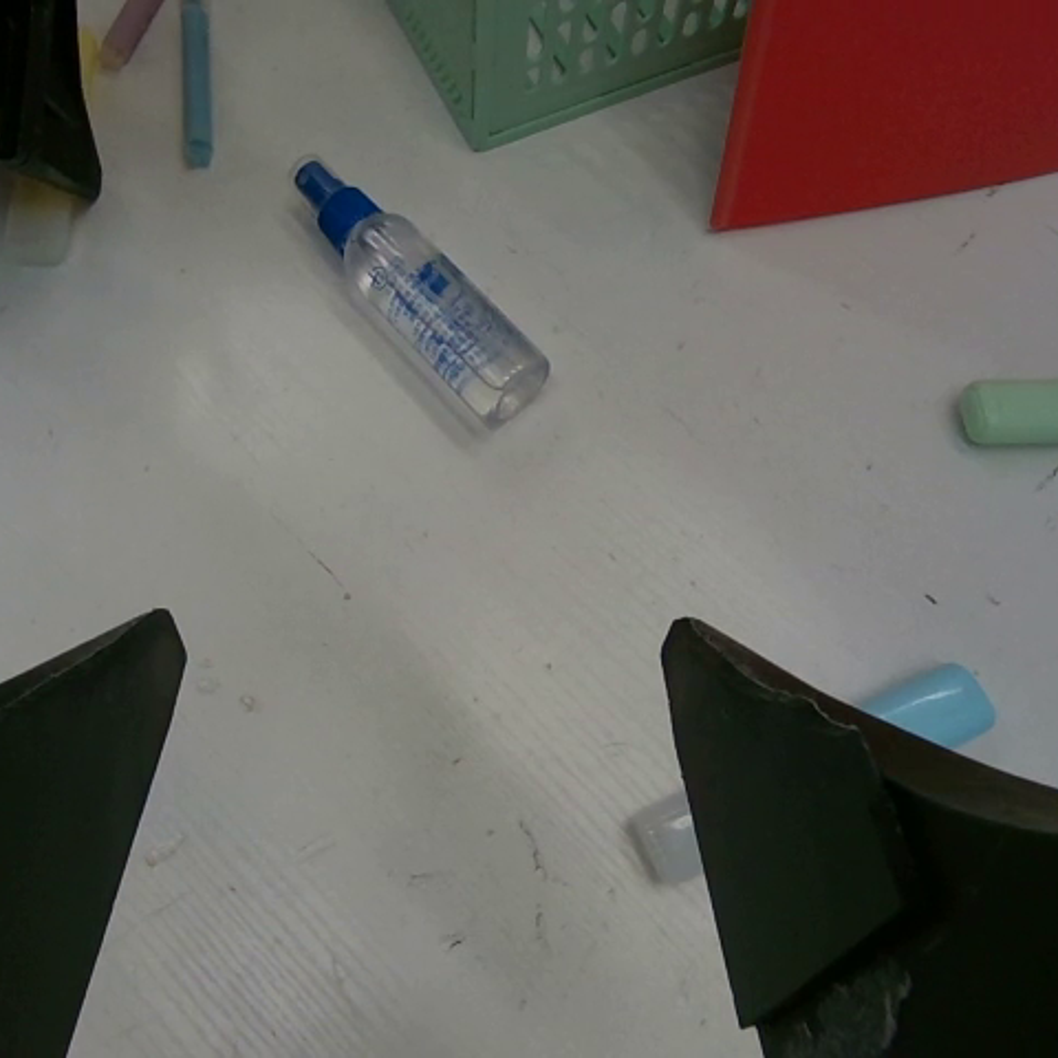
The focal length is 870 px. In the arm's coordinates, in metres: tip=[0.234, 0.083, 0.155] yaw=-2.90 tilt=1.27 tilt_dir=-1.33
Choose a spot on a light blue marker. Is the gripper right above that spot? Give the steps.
Light blue marker: at (195, 76)
Where the gripper would land: (433, 754)
Offset right in the image ≈ -0.107 m
Offset up in the image ≈ 0.283 m
Image right, in the arm's axes = (cos(yaw), sin(yaw)) = (cos(-2.90), sin(-2.90)) = (-0.971, -0.239)
Image up, in the arm's axes = (-sin(yaw), cos(yaw)) = (0.239, -0.971)
Move = offset right × image right + offset up × image up = -0.107 × (-0.971, -0.239) + 0.283 × (0.239, -0.971) = (0.172, -0.249) m
Target = tip + move = (0.234, 0.083) + (0.172, -0.249) = (0.406, -0.166) m
Length of the move = √(0.172² + (-0.249)²) = 0.303 m
Lined up (within 0.02 m)? 0.303 ≥ 0.02, so no
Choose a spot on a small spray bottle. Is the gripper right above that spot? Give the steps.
Small spray bottle: at (419, 298)
Where the gripper would land: (433, 754)
Offset right in the image ≈ -0.007 m
Offset up in the image ≈ 0.156 m
Image right, in the arm's axes = (cos(yaw), sin(yaw)) = (cos(-2.90), sin(-2.90)) = (-0.971, -0.239)
Image up, in the arm's axes = (-sin(yaw), cos(yaw)) = (0.239, -0.971)
Move = offset right × image right + offset up × image up = -0.007 × (-0.971, -0.239) + 0.156 × (0.239, -0.971) = (0.044, -0.150) m
Target = tip + move = (0.234, 0.083) + (0.044, -0.150) = (0.278, -0.067) m
Length of the move = √(0.044² + (-0.150)²) = 0.156 m
Lined up (within 0.02 m)? 0.156 ≥ 0.02, so no
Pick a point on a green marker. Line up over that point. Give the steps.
Green marker: at (1056, 408)
Where the gripper would land: (433, 754)
Offset right in the image ≈ 0.219 m
Offset up in the image ≈ 0.117 m
Image right, in the arm's axes = (cos(yaw), sin(yaw)) = (cos(-2.90), sin(-2.90)) = (-0.971, -0.239)
Image up, in the arm's axes = (-sin(yaw), cos(yaw)) = (0.239, -0.971)
Move = offset right × image right + offset up × image up = 0.219 × (-0.971, -0.239) + 0.117 × (0.239, -0.971) = (-0.185, -0.166) m
Target = tip + move = (0.234, 0.083) + (-0.185, -0.166) = (0.049, -0.083) m
Length of the move = √((-0.185)² + (-0.166)²) = 0.249 m
Lined up to begin with (within 0.02 m)? 0.249 ≥ 0.02, so no
